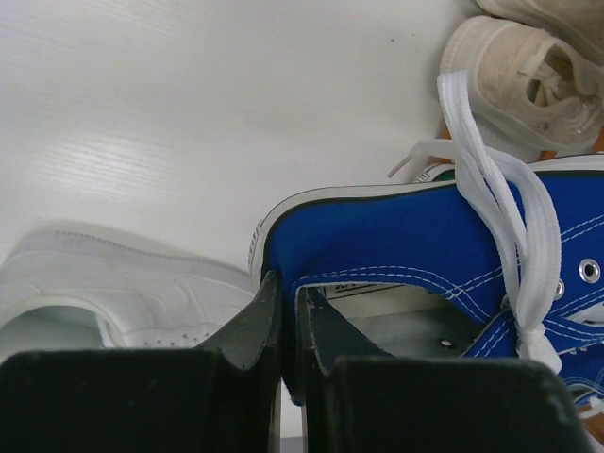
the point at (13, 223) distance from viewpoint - 31.7 centimeters
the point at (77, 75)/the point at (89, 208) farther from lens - the point at (89, 208)
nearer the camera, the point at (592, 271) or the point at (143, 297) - the point at (592, 271)
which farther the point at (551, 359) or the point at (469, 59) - the point at (469, 59)
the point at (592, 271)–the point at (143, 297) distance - 30.1 centimeters
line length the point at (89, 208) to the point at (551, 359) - 35.4 centimeters
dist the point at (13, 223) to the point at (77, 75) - 14.1 centimeters
